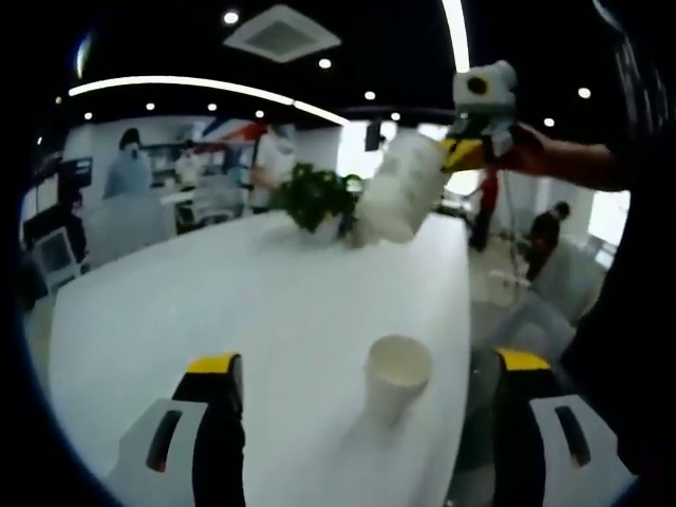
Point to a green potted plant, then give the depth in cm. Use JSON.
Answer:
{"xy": [315, 201], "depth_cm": 75.3}

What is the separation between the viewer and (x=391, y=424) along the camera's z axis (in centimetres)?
23.6

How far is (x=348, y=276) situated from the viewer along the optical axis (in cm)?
62.9

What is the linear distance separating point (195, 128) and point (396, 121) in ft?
15.395

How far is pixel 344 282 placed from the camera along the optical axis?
0.596 metres

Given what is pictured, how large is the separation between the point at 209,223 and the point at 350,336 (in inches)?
98.69

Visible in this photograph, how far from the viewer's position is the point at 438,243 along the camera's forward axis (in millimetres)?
1034

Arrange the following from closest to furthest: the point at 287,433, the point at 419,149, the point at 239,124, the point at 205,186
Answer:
the point at 419,149, the point at 287,433, the point at 205,186, the point at 239,124

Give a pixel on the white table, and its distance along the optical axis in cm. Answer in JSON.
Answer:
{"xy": [211, 306], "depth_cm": 41.4}

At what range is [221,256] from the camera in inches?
26.31

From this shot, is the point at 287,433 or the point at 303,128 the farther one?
the point at 303,128

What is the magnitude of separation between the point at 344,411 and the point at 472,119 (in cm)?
40.8

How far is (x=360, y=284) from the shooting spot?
595 millimetres

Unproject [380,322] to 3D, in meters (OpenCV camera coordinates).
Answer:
(0.041, 0.128, 0.447)

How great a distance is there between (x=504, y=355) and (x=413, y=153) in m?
0.159

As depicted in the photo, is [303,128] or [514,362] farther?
[303,128]

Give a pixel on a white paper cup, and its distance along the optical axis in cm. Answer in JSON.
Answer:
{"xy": [396, 375], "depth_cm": 20.3}

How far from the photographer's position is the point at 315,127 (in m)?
5.181

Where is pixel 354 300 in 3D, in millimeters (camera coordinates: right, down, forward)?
(-15, 95, 519)

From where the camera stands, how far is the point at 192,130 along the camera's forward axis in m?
3.232
